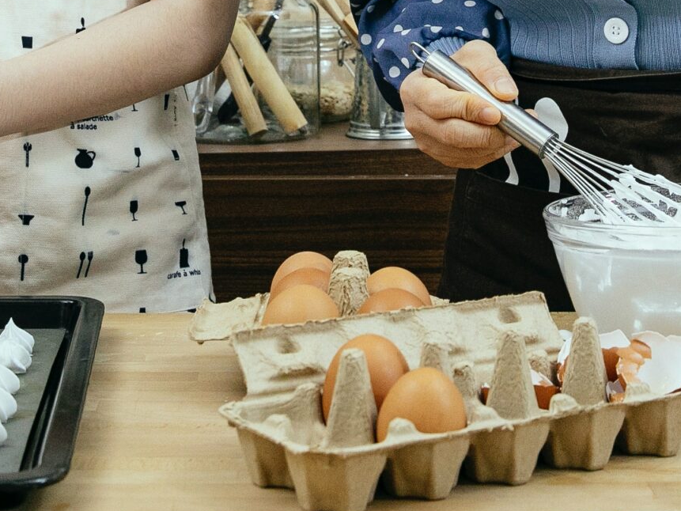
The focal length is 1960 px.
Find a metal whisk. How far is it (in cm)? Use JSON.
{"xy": [566, 158], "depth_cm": 142.3}
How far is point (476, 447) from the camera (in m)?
1.074
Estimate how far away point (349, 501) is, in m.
1.039
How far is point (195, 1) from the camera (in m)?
1.588
